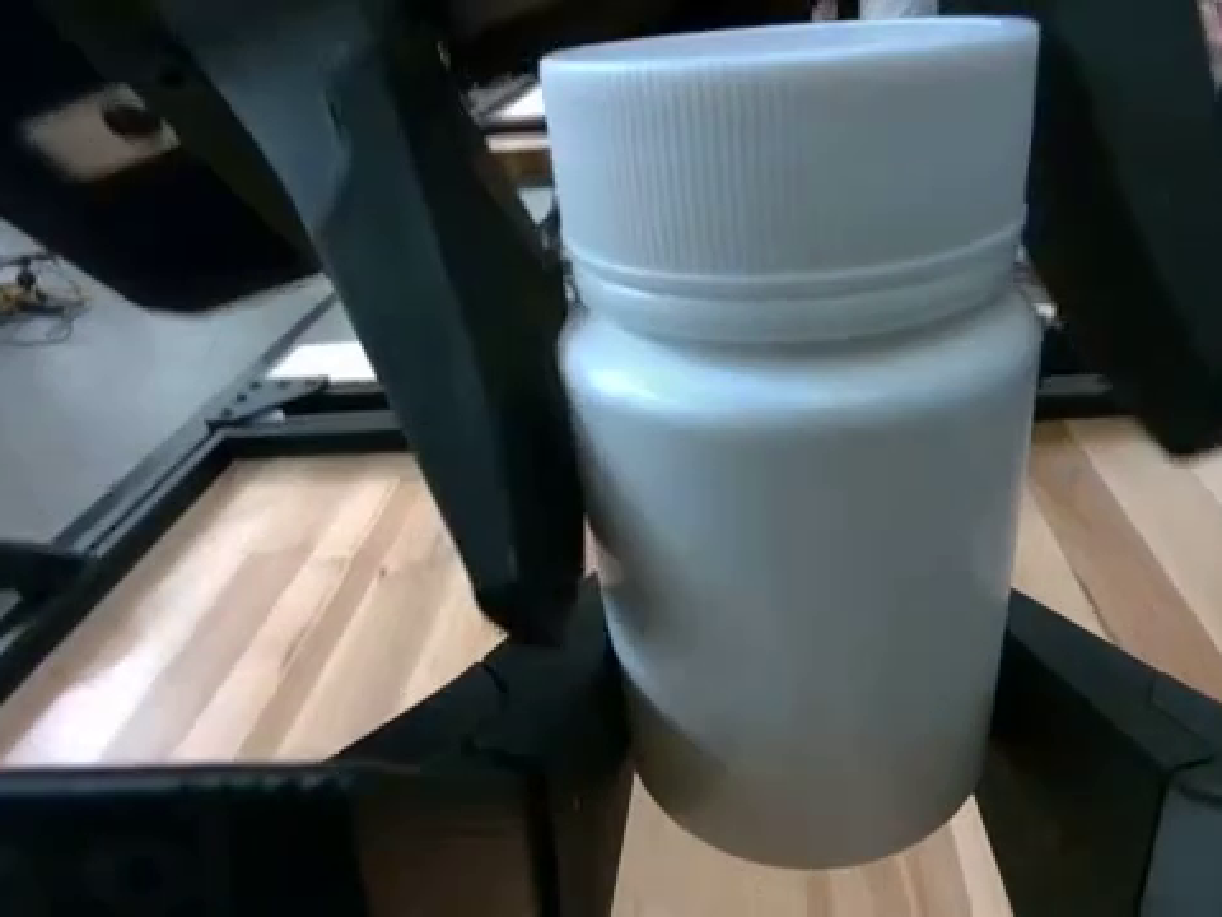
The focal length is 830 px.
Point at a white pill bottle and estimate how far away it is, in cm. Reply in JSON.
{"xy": [787, 406], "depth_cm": 5.7}
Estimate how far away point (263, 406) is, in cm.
56.7
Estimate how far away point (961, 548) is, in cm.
6.6
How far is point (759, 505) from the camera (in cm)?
6.0
